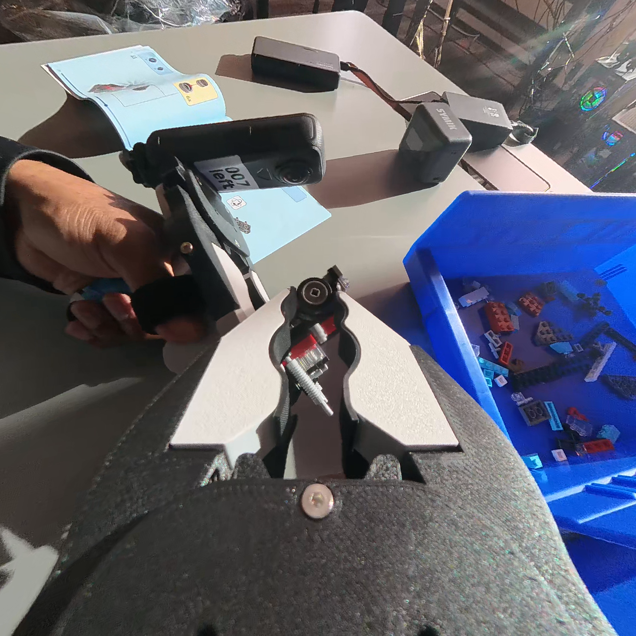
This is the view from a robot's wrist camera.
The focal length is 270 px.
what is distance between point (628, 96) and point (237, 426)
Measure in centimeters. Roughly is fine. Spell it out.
three hundred twelve centimetres
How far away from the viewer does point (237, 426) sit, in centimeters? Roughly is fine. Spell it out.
seven centimetres
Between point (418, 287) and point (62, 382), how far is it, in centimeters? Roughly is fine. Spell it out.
twenty-nine centimetres
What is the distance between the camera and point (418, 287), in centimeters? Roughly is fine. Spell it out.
twenty-four centimetres
